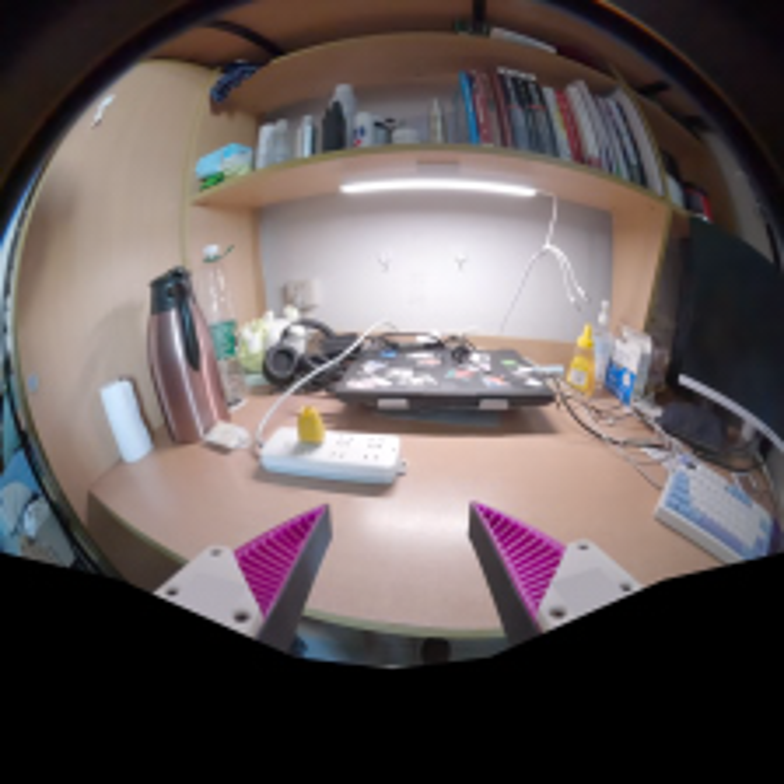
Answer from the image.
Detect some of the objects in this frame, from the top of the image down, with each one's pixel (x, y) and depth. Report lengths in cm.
1. clear plastic bottle: [211, 288], 49.8 cm
2. clear plastic bottle: [603, 337], 55.3 cm
3. yellow bottle: [582, 365], 54.5 cm
4. black headphones: [281, 365], 63.1 cm
5. black laptop: [414, 376], 51.8 cm
6. yellow plug: [309, 425], 37.1 cm
7. white power strip: [351, 456], 36.0 cm

